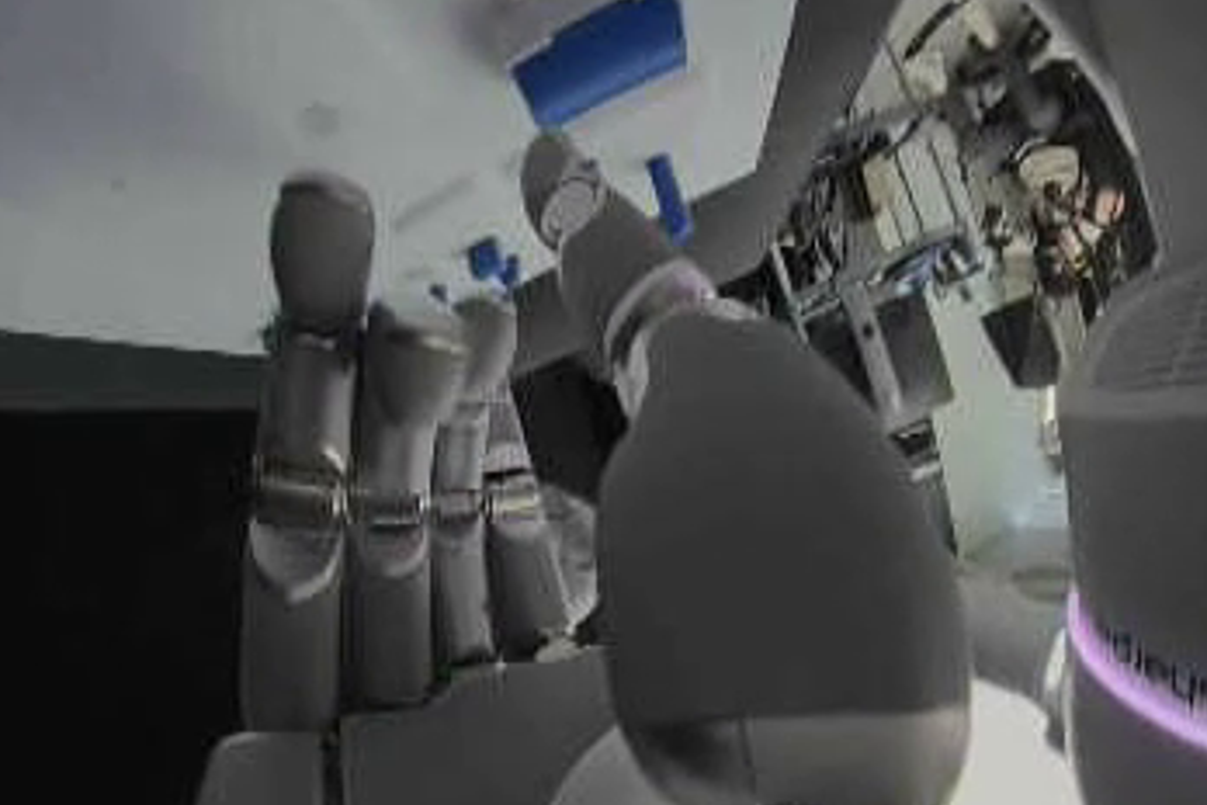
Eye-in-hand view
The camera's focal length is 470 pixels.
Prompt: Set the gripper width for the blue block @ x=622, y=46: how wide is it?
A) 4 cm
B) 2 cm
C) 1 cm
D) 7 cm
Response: B

